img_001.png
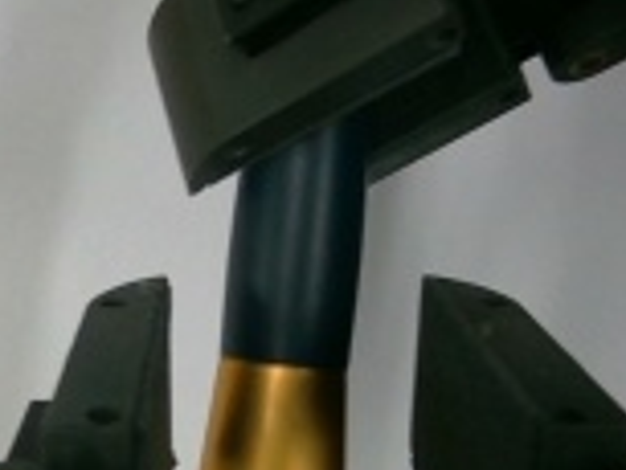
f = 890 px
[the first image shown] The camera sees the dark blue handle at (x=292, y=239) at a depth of 103 mm.
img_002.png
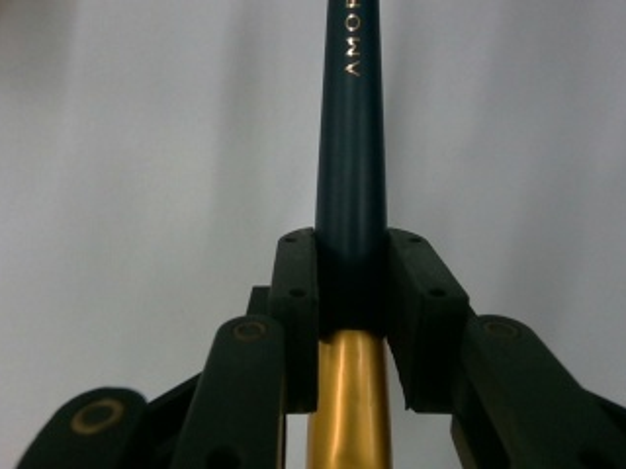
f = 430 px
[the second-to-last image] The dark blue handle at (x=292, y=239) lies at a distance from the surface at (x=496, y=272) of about 130 mm.
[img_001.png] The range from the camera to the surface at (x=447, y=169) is 222 mm.
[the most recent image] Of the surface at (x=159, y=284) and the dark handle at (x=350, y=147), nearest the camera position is the dark handle at (x=350, y=147).
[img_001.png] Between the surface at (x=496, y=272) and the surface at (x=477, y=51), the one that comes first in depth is the surface at (x=477, y=51).
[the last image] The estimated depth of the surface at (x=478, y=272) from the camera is 164 mm.
